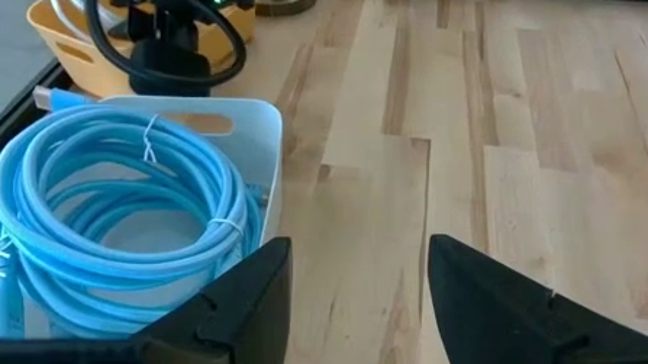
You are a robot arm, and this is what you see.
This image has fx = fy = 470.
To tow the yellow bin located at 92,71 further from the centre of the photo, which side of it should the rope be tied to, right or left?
Left
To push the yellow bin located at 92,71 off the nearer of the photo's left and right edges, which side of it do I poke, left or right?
Right
